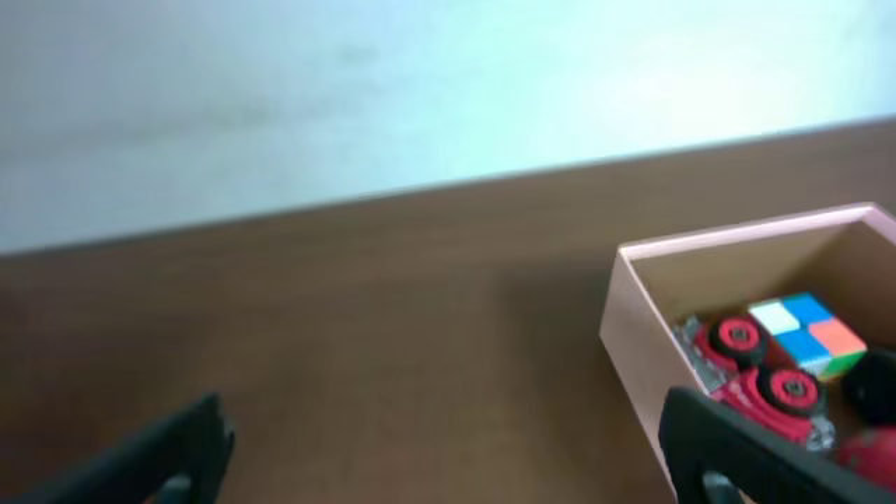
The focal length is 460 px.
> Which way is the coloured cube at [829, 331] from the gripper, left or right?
Going by the photo, right.
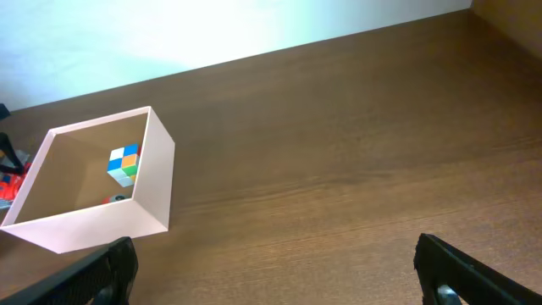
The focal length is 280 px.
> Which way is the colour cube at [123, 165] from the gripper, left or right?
Going by the photo, left.
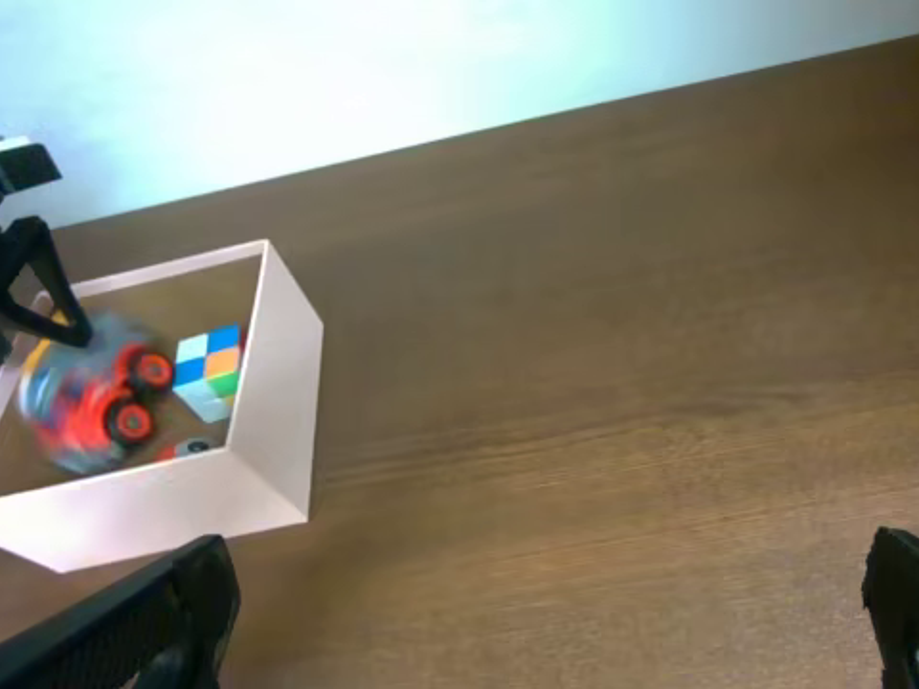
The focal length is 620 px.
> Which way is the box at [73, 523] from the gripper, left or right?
Going by the photo, left.
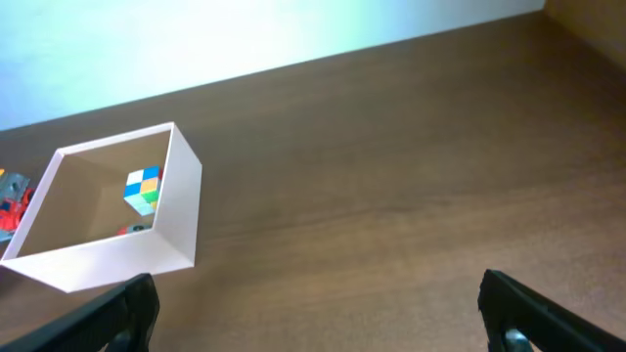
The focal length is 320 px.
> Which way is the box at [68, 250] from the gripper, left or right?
Going by the photo, left.
